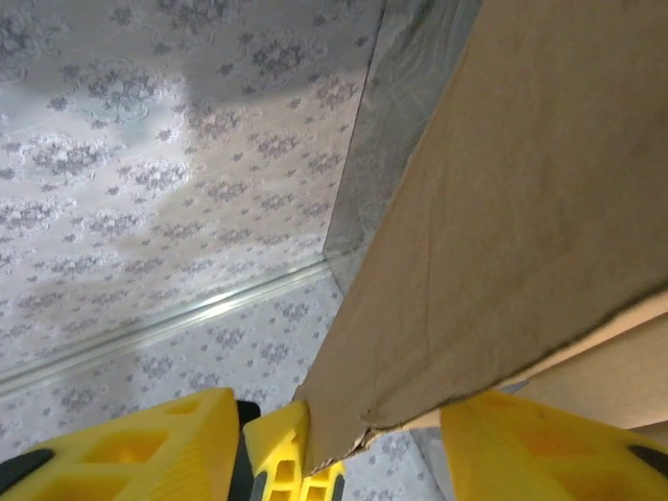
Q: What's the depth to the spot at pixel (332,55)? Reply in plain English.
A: The depth is 37.9 cm.
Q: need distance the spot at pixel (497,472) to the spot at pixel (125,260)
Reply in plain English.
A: It comes to 54.8 cm.
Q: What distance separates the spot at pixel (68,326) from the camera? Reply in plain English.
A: Maybe 60.8 cm.
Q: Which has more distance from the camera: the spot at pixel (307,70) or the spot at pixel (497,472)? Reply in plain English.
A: The spot at pixel (307,70) is more distant.
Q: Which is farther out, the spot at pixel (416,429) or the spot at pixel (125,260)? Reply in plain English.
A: The spot at pixel (416,429) is farther.
